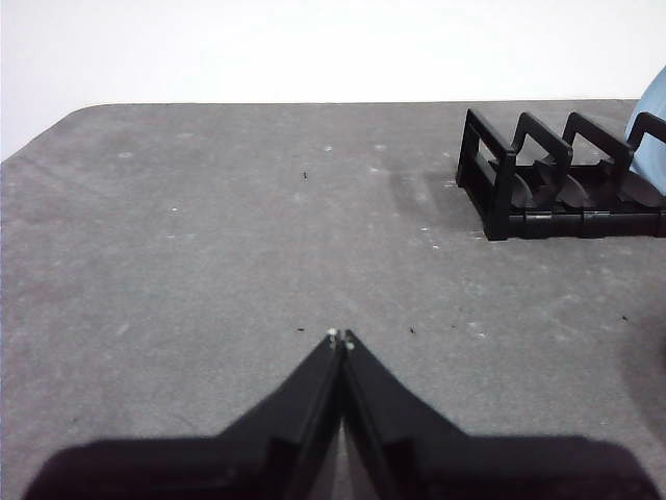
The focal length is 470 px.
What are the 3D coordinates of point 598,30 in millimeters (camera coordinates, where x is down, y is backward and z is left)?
(-343, -740, -403)

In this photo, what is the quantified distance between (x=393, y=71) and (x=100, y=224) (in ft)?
1.690

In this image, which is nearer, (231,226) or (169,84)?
(231,226)

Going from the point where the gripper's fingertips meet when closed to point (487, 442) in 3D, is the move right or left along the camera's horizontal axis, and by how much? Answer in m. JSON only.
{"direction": "right", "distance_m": 0.016}

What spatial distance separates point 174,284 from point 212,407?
0.122 m

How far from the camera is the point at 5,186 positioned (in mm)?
486

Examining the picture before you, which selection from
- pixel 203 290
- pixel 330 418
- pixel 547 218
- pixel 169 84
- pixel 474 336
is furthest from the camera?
pixel 169 84

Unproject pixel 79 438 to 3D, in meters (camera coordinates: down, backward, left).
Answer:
(0.097, -0.246, 0.135)

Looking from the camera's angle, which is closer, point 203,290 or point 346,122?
point 203,290

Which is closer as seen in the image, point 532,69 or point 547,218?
point 547,218

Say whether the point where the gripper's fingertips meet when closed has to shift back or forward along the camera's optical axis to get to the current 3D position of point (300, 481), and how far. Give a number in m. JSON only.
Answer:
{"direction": "back", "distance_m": 0.049}

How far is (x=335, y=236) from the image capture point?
0.418 meters

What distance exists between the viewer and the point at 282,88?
75.1 cm

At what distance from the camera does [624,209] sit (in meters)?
0.423

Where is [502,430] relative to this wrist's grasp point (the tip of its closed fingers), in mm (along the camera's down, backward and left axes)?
(67, -131, -85)

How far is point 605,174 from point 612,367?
0.822 ft

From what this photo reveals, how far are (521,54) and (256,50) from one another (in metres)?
0.417

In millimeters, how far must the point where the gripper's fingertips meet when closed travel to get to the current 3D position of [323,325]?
199

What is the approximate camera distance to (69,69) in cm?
70.7

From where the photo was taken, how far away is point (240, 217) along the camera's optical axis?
1.455 feet

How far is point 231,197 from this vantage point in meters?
0.479

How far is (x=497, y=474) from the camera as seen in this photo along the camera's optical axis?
0.170 feet

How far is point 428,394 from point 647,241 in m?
0.278

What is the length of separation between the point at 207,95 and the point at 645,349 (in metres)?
0.673

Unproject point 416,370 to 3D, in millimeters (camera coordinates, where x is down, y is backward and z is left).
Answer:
(73, -289, -46)

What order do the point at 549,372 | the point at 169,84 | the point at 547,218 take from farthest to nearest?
the point at 169,84 > the point at 547,218 > the point at 549,372

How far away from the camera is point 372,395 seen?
92 mm
